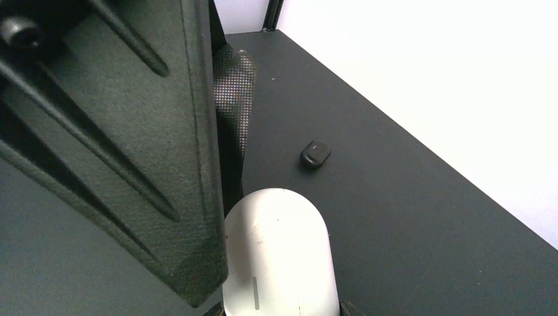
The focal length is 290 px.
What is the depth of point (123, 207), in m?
0.069
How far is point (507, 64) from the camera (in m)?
0.486
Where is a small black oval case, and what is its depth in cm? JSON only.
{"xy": [316, 155], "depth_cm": 46.5}
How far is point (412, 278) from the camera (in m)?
0.385
